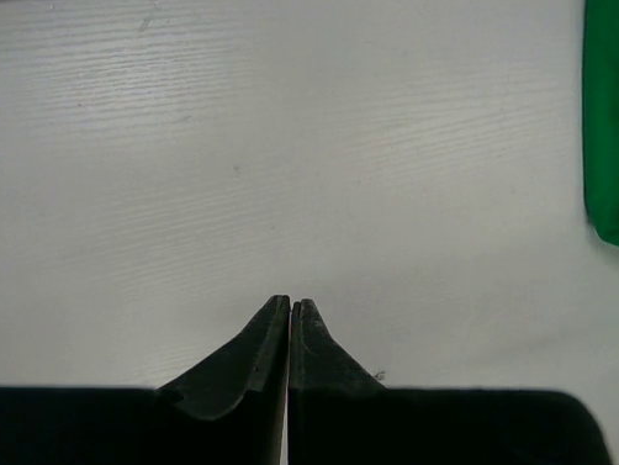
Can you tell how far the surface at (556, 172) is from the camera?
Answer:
34.1 centimetres
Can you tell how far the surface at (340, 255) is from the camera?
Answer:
30.7 centimetres
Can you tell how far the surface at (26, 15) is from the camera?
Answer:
25.5 centimetres
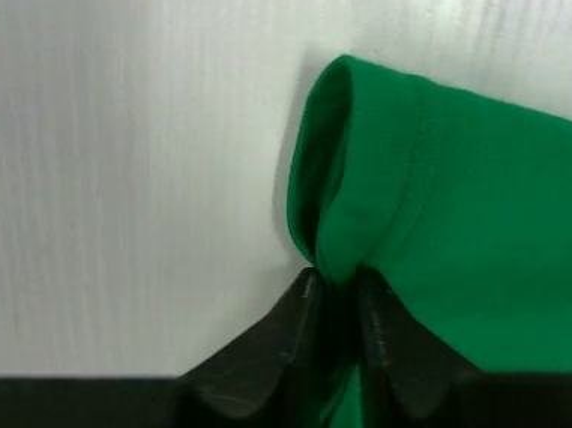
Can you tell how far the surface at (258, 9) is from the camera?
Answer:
12.4 centimetres
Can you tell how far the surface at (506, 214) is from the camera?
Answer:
13.8 centimetres
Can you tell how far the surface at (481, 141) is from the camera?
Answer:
13.1 centimetres
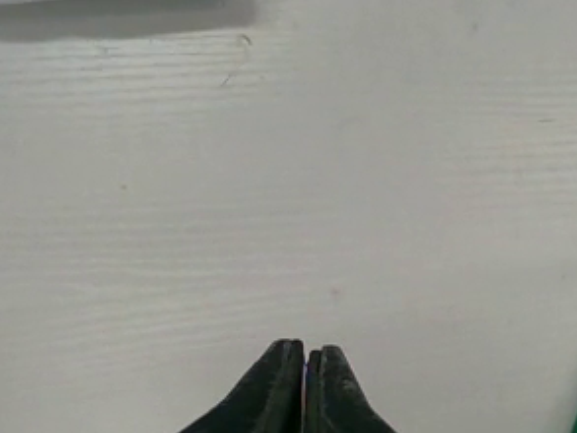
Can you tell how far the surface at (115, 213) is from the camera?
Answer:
29.9 centimetres
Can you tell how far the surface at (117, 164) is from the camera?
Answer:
29.9 centimetres
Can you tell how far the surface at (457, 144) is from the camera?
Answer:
31.4 centimetres
